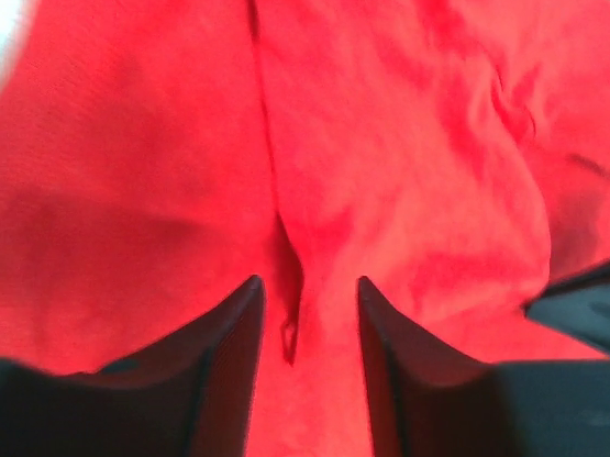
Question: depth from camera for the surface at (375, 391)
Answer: 91mm

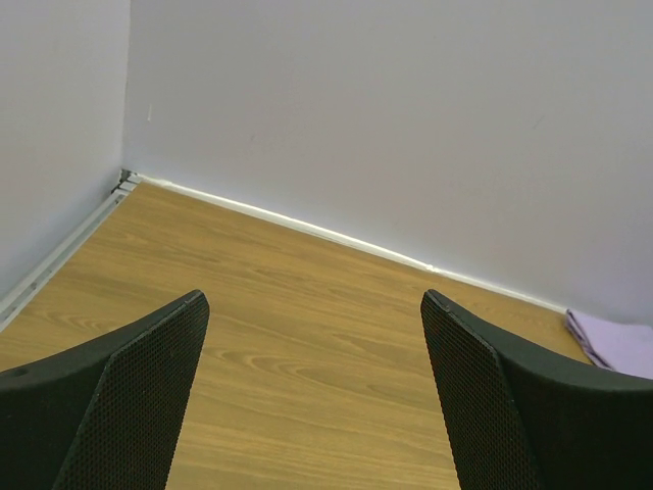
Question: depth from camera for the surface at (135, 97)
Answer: 653mm

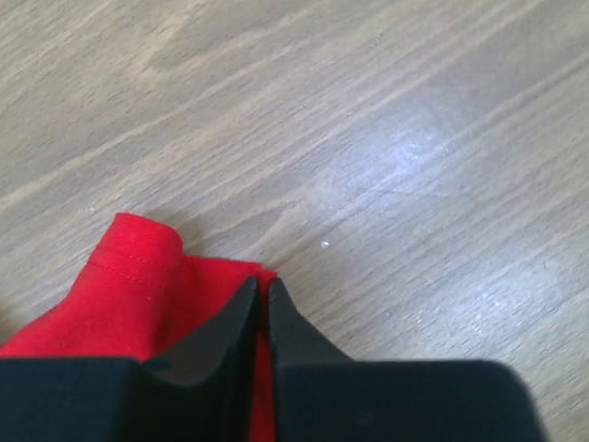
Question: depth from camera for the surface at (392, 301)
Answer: 153mm

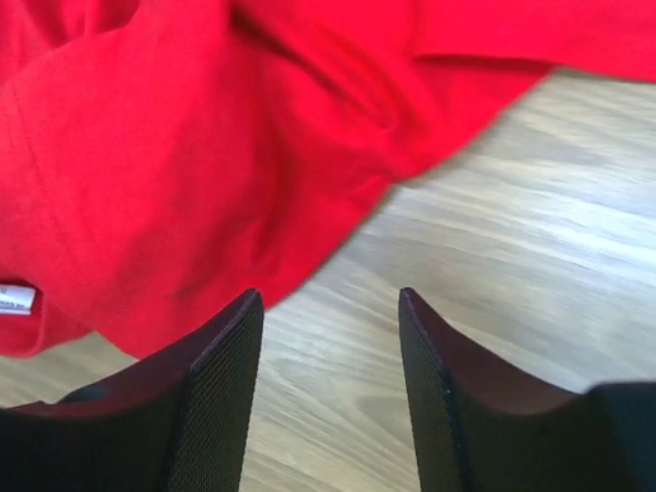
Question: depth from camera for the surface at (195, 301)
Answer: 228mm

